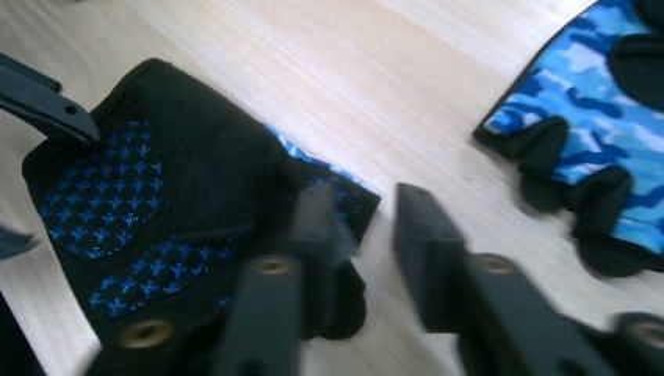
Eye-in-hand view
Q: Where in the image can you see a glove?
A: (180, 195)
